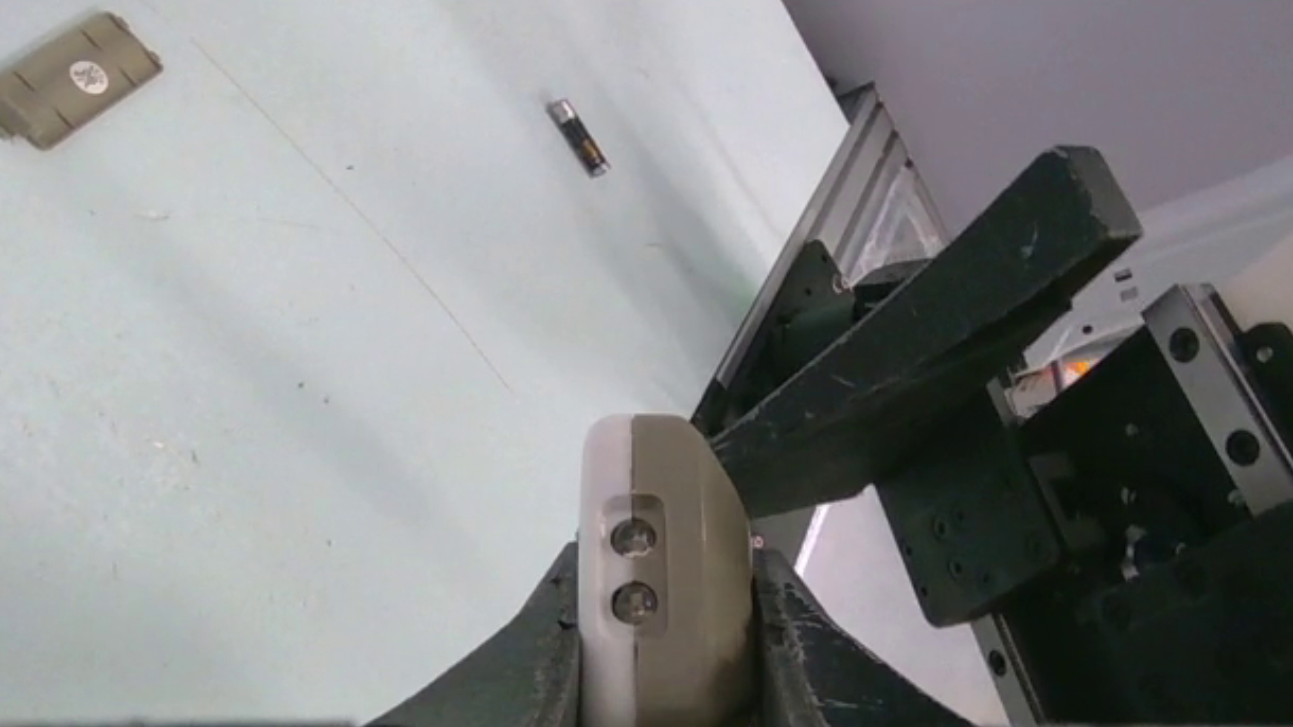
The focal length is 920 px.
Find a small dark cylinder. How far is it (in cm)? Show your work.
Pixel: (579, 134)
Edge pixels: (554, 100), (601, 175)
Span in pixels = sqrt((601 - 554)**2 + (175 - 100)**2) = 89 px
True span ~ 4.5 cm
Distance from the camera = focal length * true span / span in pixels = 920 * 4.5 / 89 = 46.5 cm
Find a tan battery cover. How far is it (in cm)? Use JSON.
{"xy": [64, 81], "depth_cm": 30.0}
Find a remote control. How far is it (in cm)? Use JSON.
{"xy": [662, 577], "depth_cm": 10.4}
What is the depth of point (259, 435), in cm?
33.3
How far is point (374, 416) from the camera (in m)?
0.37
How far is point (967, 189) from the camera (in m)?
0.80
